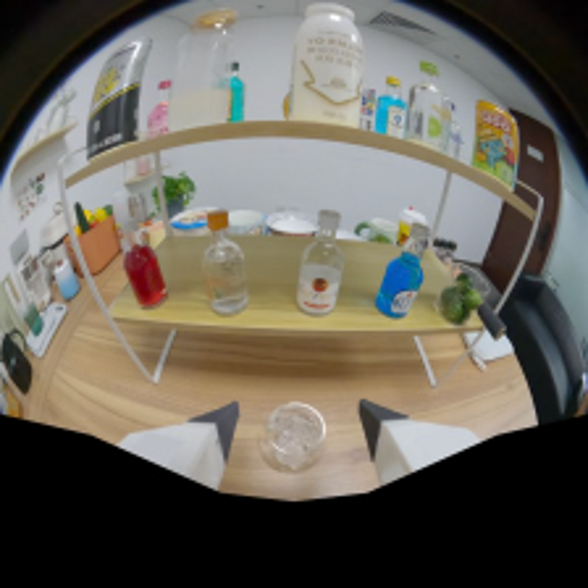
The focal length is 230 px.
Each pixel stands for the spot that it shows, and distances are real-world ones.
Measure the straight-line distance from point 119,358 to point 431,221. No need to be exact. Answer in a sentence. Measured point to point, point 119,358 and point 431,221 are 2.58 meters apart.
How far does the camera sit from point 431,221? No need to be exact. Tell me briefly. Point 431,221 appears at a camera distance of 1.99 meters.
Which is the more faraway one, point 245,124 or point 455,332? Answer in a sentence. Of point 245,124 and point 455,332, the more remote from the camera is point 455,332.
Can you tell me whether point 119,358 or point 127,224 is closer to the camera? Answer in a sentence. Looking at point 119,358 and point 127,224, the camera sits closer to point 127,224.
